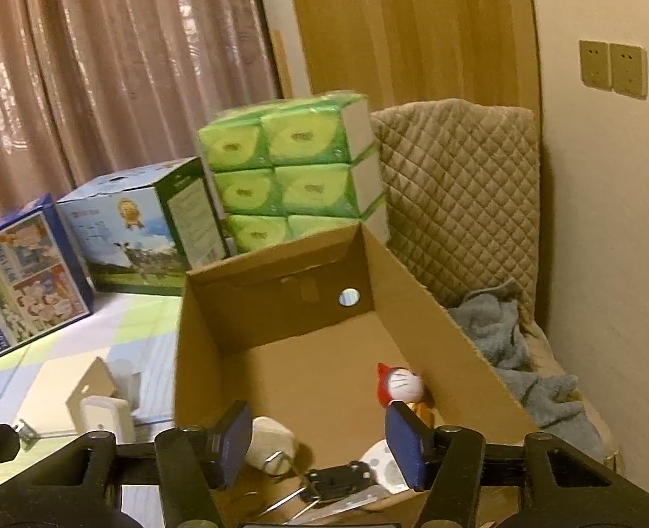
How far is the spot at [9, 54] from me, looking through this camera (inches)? I'd say 44.9 inches.
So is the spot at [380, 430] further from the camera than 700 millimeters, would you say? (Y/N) N
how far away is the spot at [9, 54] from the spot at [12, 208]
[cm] I get 67.3 centimeters.
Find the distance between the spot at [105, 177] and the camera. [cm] 69.3 centimeters.
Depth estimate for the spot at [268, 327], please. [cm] About 50.2 centimeters.
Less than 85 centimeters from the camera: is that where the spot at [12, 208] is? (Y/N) N
